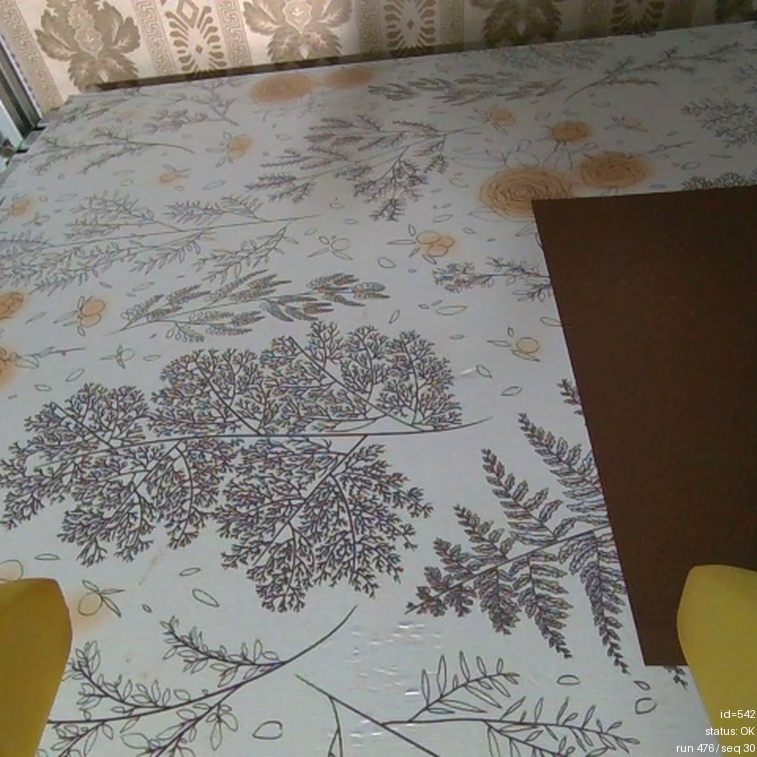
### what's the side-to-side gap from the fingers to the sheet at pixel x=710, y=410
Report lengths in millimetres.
right 105

